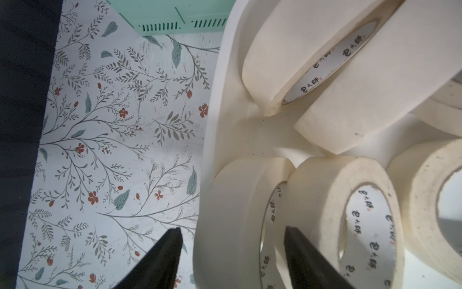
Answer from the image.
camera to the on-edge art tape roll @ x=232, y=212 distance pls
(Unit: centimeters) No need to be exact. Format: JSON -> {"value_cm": 9}
